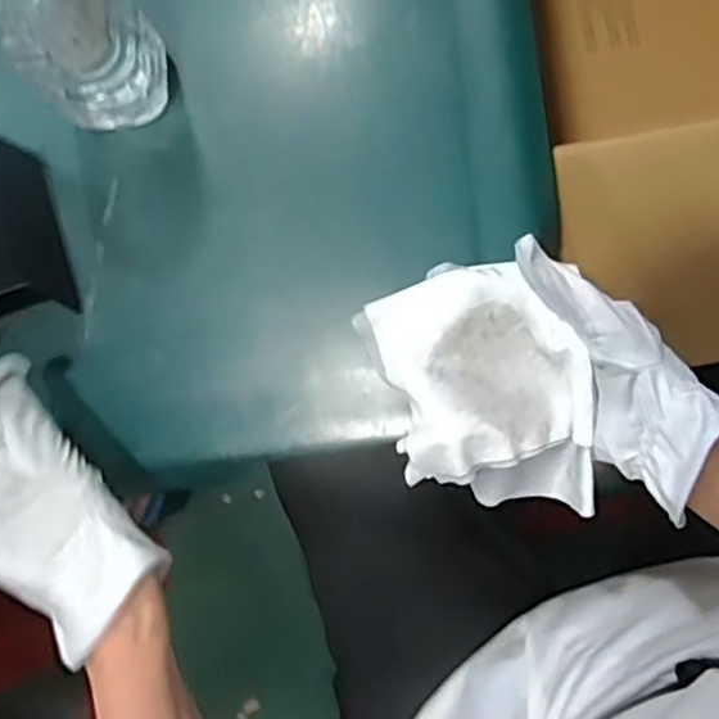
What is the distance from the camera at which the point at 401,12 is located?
0.49 m

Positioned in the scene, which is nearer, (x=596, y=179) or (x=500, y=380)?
(x=500, y=380)

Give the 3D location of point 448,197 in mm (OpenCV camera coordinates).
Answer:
(55, -100, 468)

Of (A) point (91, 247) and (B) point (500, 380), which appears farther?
(A) point (91, 247)

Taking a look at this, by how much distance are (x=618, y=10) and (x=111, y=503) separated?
732 mm

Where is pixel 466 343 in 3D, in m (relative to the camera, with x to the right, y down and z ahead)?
(0.059, -0.010, 0.425)

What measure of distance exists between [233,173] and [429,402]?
19.8cm

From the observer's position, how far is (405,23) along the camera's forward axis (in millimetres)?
491

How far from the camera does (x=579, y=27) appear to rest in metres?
0.83

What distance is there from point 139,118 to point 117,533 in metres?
0.25

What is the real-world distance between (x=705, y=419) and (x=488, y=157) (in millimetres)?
206

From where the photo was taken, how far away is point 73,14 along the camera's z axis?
38.9 centimetres

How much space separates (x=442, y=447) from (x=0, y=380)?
237 millimetres

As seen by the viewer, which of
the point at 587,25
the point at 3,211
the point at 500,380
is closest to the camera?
the point at 500,380

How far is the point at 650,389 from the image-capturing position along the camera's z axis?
1.237ft

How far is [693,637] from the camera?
44.9 centimetres

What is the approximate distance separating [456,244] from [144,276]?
0.633 ft

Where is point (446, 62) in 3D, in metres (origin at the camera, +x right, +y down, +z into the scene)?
(0.055, -0.190, 0.478)

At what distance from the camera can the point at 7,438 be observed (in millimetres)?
440

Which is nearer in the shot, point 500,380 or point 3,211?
point 500,380

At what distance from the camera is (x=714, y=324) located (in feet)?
1.89

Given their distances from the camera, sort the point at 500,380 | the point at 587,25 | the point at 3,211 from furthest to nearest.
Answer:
1. the point at 587,25
2. the point at 3,211
3. the point at 500,380

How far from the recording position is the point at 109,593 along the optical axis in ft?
1.41
